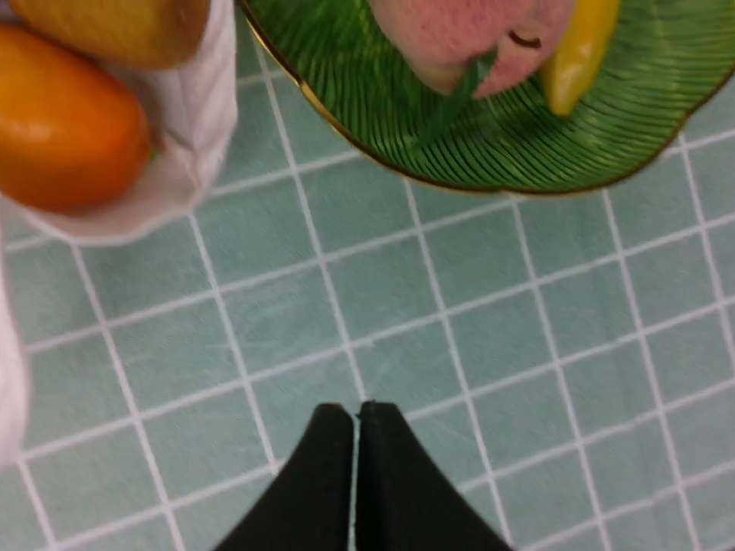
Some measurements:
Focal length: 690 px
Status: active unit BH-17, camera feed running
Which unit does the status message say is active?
BH-17

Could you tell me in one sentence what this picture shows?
A dark gripper points down at a tiled surface that holds a white container and a green dish, each with colourful fruit-like items in it.

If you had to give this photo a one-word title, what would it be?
Fruit

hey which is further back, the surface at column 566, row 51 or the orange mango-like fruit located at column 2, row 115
The surface at column 566, row 51.

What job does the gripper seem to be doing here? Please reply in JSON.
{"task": "possibly picking up or moving fruit-like items between containers", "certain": false}

